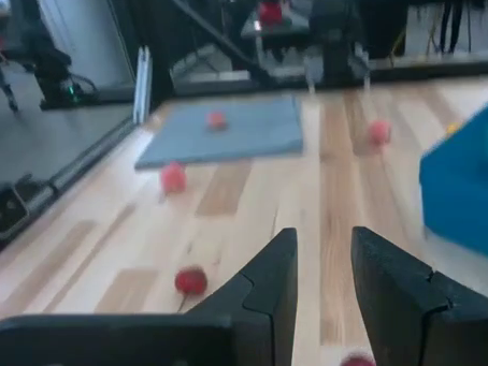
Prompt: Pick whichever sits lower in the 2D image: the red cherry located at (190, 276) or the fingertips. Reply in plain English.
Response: In the 2D image, the red cherry located at (190, 276) appears lower than the fingertips.

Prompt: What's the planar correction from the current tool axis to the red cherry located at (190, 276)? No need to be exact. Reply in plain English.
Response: In the gripper frame, pointing the fingers straight at the red cherry located at (190, 276) calls for a shift of 9 centimeters left and 11 centimeters down.

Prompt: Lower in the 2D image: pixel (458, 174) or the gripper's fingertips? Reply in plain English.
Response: In the 2D image, the gripper's fingertips appear lower than pixel (458, 174).

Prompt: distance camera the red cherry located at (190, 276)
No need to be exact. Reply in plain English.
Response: From the lens, the red cherry located at (190, 276) is about 27 centimeters away.

